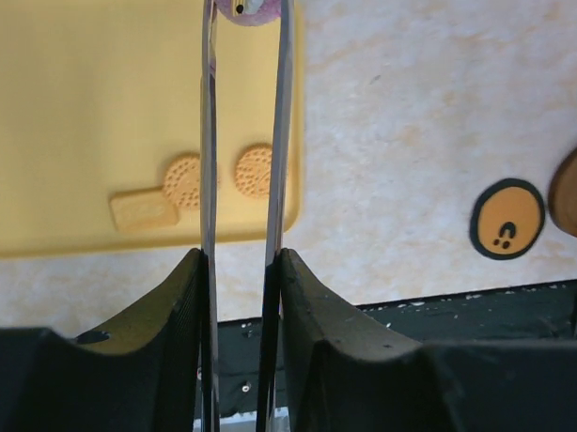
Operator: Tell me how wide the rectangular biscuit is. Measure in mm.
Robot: About 38 mm.
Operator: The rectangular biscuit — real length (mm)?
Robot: About 55 mm.
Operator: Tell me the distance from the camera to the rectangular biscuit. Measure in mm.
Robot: About 364 mm.
